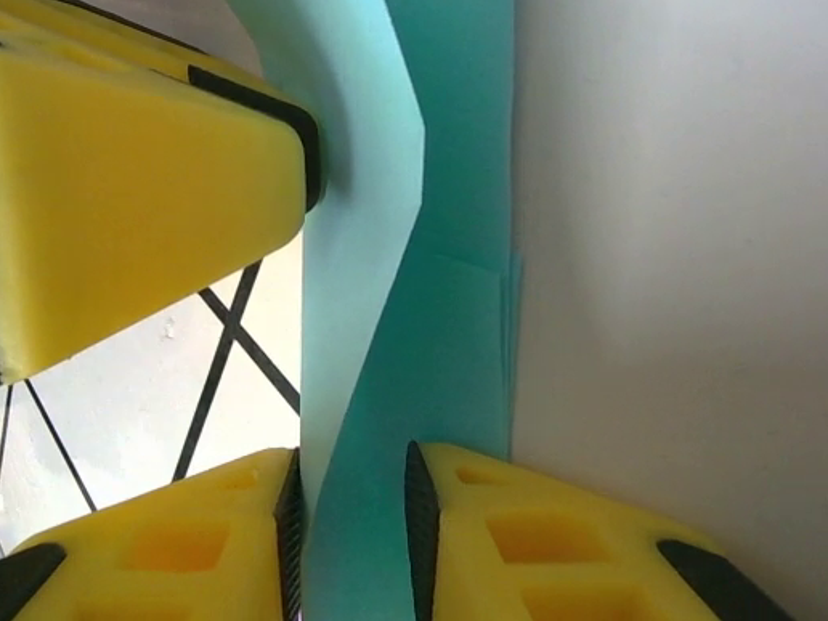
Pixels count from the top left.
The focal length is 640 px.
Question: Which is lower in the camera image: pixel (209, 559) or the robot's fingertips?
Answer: Pixel (209, 559)

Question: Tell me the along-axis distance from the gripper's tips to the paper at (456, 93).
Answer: 0.6 inches

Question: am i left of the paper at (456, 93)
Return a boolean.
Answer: True

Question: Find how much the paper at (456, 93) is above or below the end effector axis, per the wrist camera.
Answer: 2.1 inches up

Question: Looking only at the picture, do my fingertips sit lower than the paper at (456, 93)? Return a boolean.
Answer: True

